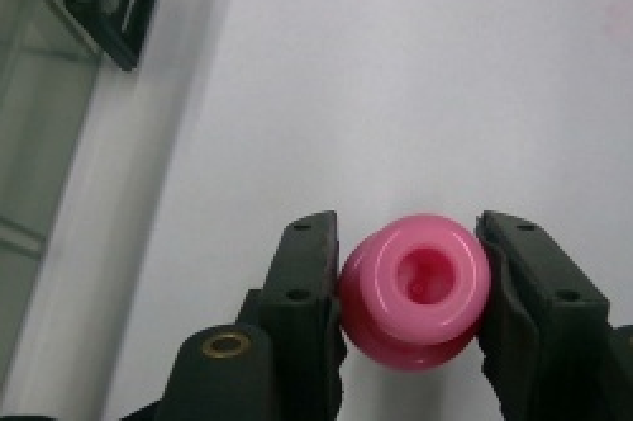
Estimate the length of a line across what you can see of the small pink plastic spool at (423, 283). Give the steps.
Real size ≈ 2.6 cm
Edge pixels: (360, 348), (471, 236)
Apparent size = √((471 - 360)² + (348 - 236)²) = 158 px
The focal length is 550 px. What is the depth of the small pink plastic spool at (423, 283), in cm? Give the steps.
Distance = focal length × real size / apparent size = 550 × 2.6 / 158 = 9.1 cm
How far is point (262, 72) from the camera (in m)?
0.135
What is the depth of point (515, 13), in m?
0.141
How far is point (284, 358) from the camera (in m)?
0.074
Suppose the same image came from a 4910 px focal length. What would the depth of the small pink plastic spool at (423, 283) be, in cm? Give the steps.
Distance = focal length × real size / apparent size = 4910 × 2.6 / 158 = 80.8 cm
